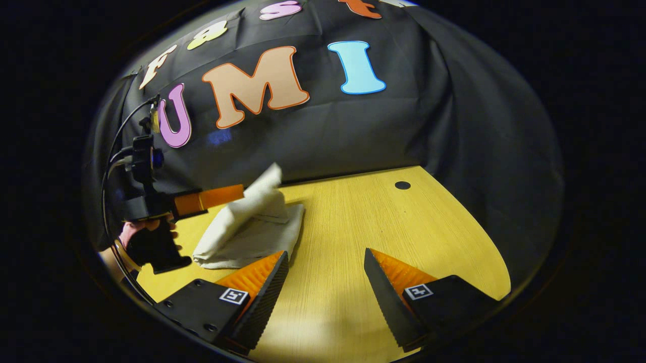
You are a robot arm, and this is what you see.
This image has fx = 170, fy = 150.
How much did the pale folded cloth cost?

The photo gives no way to tell what the cloth cost.

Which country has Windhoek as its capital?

Namibia

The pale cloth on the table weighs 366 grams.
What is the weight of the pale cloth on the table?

The cloth weighs 366 grams.

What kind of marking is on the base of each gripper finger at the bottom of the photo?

Each one has a square black-and-white marker tag on it.

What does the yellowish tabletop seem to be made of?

It seems to be made of wood or a wood-look laminate.

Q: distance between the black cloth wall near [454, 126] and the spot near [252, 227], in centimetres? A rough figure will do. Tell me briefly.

About 79 centimeters apart.

